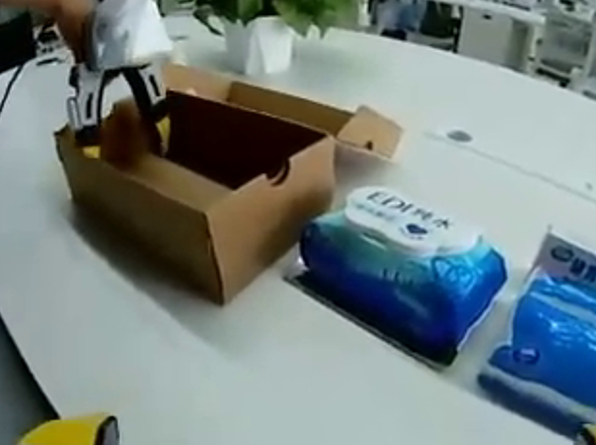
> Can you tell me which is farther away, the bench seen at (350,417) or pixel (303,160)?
pixel (303,160)
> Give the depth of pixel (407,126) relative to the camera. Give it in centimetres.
60.0 centimetres
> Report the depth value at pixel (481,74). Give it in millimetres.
894 millimetres
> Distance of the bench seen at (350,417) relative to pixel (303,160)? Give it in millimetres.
202 millimetres
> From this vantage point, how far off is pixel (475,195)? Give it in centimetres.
44.6 centimetres
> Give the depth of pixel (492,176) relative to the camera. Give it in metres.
0.483 metres
